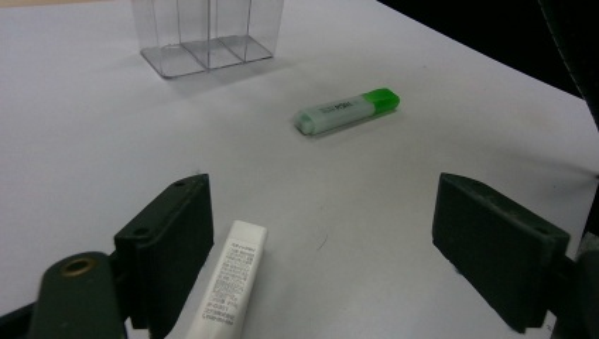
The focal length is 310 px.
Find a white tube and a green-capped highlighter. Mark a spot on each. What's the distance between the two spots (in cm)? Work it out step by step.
White tube: pixel (216, 324), depth ≈ 12.6 cm
Green-capped highlighter: pixel (321, 117), depth ≈ 25.6 cm
Difference across the image ≈ 11.9 cm
Depth difference = 25.6 - 12.6 = 13.0 cm
Total distance = sqrt(difference across the image^2 + depth difference^2) = sqrt(11.9^2 + 13.0^2) = 17.6 cm
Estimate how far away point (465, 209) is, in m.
0.084
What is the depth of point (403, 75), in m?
0.380
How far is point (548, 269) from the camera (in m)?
0.064
